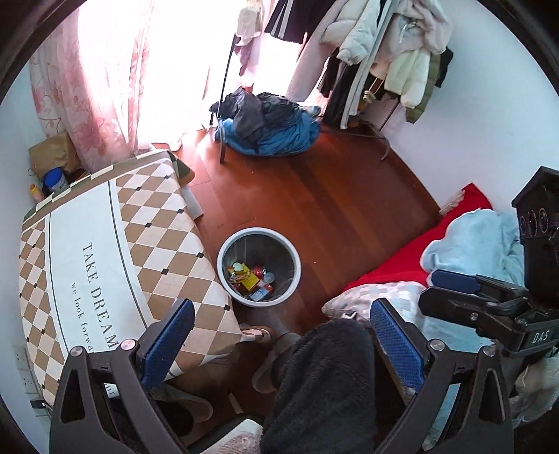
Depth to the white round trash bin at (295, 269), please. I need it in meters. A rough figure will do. 0.65 m.
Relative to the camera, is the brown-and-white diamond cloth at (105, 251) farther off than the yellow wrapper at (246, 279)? No.
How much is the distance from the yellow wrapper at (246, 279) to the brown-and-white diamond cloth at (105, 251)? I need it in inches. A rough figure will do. 19 in.
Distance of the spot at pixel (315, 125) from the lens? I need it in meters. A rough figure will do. 1.18 m.
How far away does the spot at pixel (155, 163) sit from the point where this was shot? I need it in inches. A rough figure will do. 20 in.
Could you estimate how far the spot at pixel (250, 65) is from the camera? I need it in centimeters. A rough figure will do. 85 cm.
